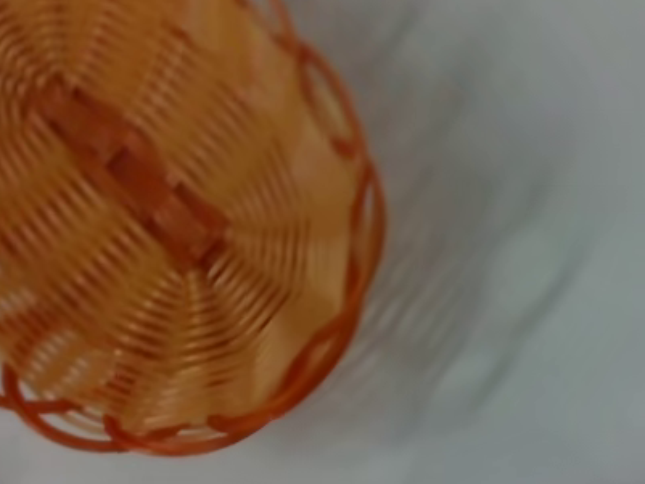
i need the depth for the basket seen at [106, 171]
Depth: 0.275 meters.

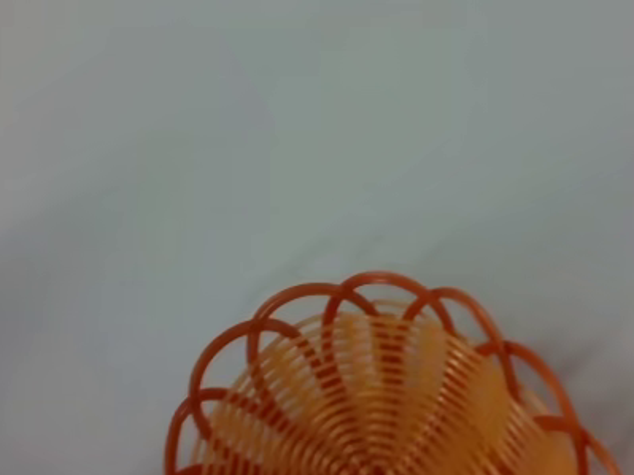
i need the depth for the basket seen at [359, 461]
Depth: 0.309 meters.

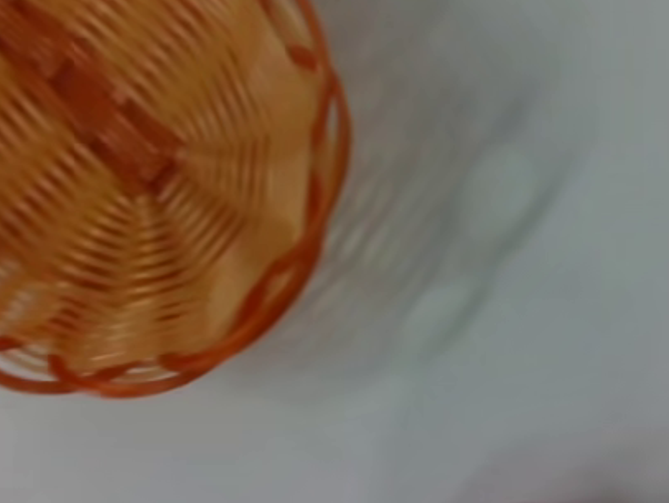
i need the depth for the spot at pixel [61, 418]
Depth: 0.252 meters.

